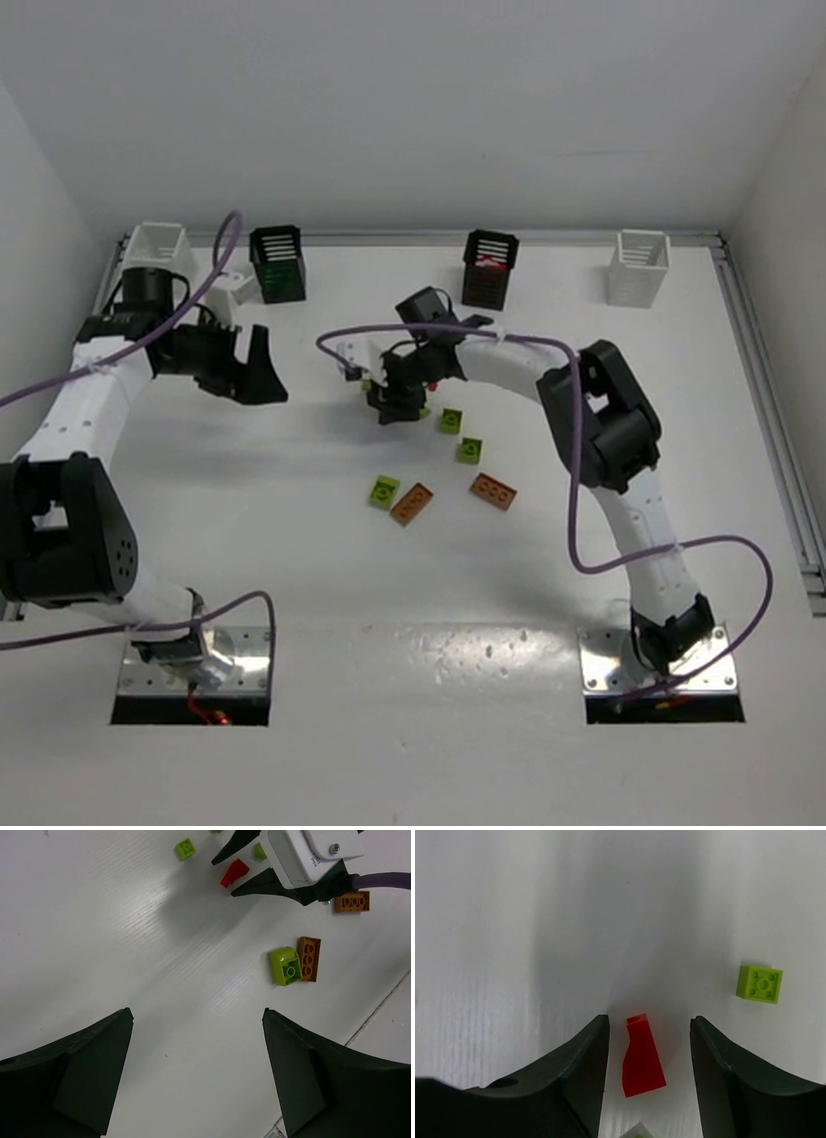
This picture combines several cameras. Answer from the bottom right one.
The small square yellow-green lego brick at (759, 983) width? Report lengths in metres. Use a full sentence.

The span of the small square yellow-green lego brick at (759, 983) from edge to edge is 0.019 m.

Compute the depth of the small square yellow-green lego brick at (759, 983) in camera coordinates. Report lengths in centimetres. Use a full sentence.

The z-distance from the camera to the small square yellow-green lego brick at (759, 983) is 14.9 cm.

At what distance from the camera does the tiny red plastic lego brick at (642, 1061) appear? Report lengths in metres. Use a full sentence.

The camera sees the tiny red plastic lego brick at (642, 1061) at a depth of 0.144 m.

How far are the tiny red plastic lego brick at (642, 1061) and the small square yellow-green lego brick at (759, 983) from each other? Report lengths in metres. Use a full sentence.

Taking depth into account, the tiny red plastic lego brick at (642, 1061) and the small square yellow-green lego brick at (759, 983) are 0.065 m apart.

